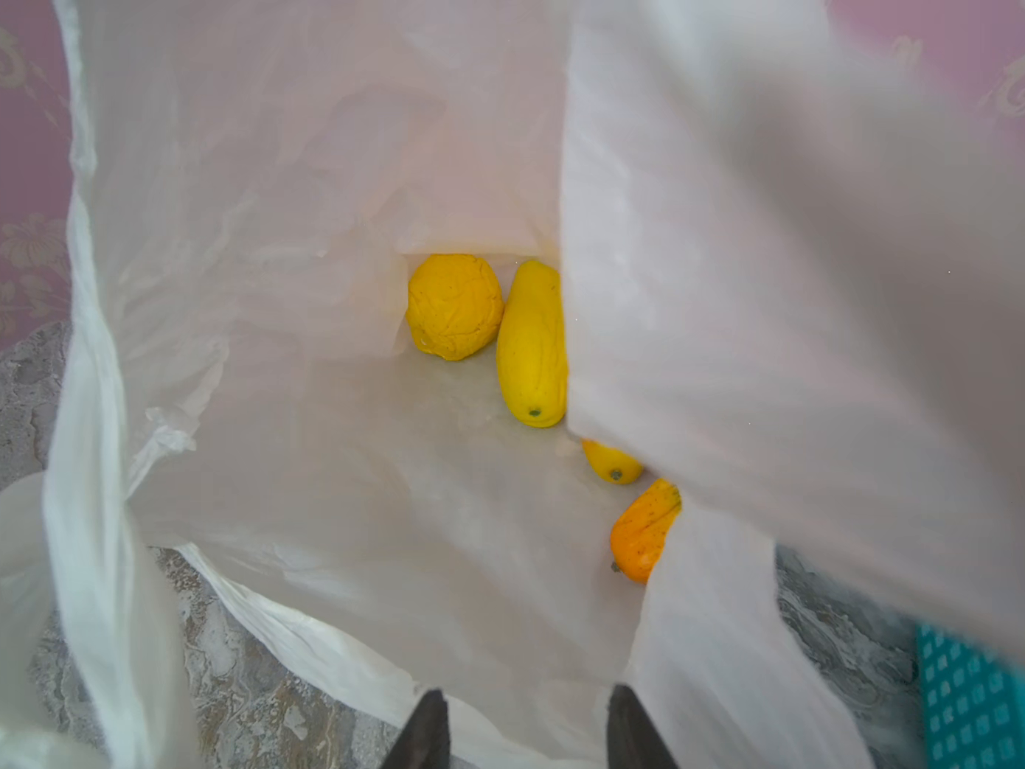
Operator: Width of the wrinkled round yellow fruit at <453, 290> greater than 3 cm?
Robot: Yes
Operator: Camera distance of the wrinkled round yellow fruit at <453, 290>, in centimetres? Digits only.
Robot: 33.7
